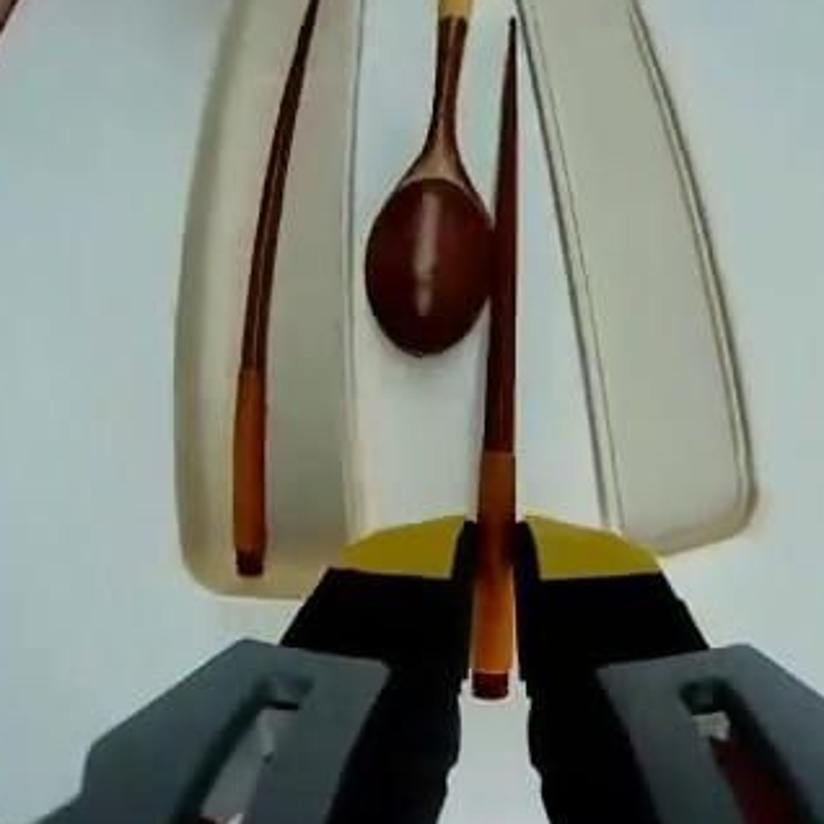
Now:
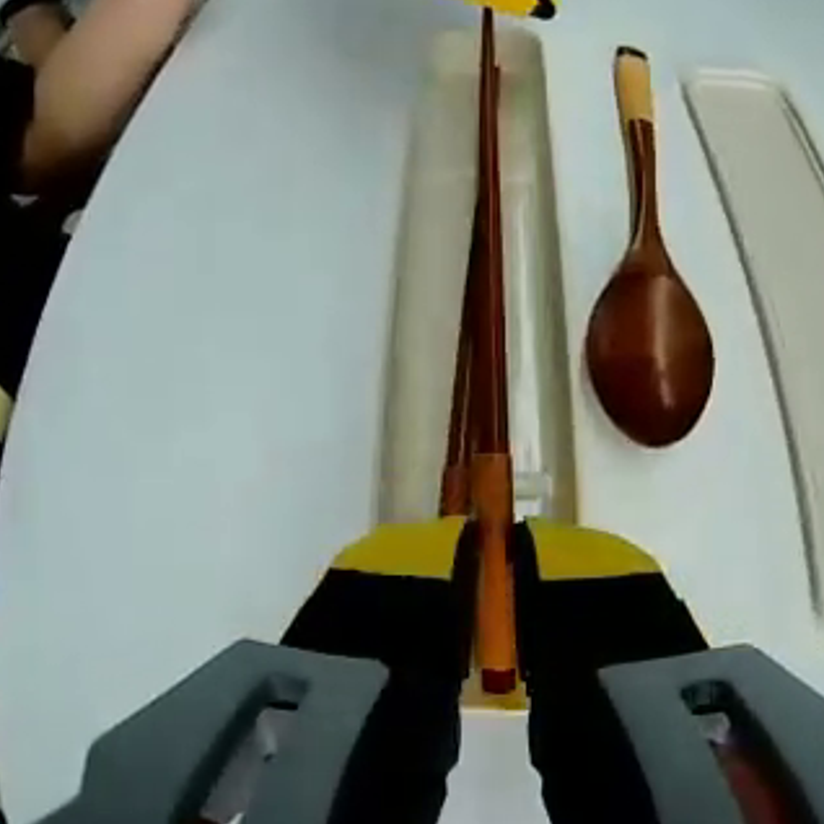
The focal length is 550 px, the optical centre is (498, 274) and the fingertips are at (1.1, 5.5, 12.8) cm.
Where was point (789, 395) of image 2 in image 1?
[586, 311]
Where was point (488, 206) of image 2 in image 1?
[283, 117]
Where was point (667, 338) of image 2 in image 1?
[433, 244]
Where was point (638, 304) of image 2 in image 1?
[415, 212]
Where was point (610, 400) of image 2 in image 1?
[380, 308]
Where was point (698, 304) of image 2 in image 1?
[486, 209]
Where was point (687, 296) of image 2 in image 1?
[474, 201]
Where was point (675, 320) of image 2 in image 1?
[443, 226]
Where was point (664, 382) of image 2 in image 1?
[424, 290]
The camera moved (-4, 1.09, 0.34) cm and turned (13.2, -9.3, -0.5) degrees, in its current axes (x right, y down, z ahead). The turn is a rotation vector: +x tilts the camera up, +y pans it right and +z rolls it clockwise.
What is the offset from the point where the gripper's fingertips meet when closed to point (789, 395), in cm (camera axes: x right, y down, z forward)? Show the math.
Match in image 1: (586, 311)
Lens distortion: too large to triangulate
Depth ~ 15.8 cm
Right of the camera ~ 9.5 cm
Down from the camera ~ 3.9 cm
From the fingertips = (right, down, depth) - fingertips = (9.5, 3.9, 15.8) - (1.1, 5.5, 12.8) = (8.4, -1.6, 3.0) cm
Between the fingers? no
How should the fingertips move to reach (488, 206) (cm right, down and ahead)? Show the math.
Match in image 1: (283, 117)
Lens distortion: too large to triangulate
Depth ~ 18.3 cm
Right of the camera = (x - centre x) * depth / focal length = (488 - 498) * 18.3 / 550 = -0.3 cm
Down from the camera = (y - centre y) * depth / focal length = (206 - 274) * 18.3 / 550 = -2.3 cm
From the fingertips = (right, down, depth) - fingertips = (-0.3, -2.3, 18.3) - (1.1, 5.5, 12.8) = (-1.4, -7.8, 5.5) cm
Between the fingers? no
